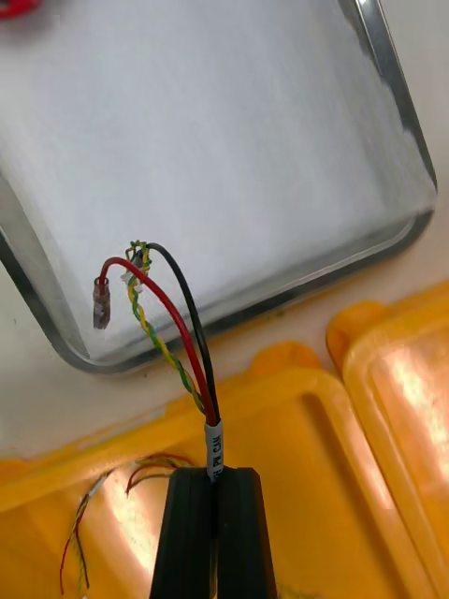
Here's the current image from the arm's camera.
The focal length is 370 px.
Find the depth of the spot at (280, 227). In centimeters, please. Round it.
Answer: 24
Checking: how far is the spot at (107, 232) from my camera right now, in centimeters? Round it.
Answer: 25
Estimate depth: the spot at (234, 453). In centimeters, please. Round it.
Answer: 29
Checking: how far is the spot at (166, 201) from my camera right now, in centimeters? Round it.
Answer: 24
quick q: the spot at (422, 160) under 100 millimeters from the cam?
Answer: nope
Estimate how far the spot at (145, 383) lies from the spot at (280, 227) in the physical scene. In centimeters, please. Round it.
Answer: 15
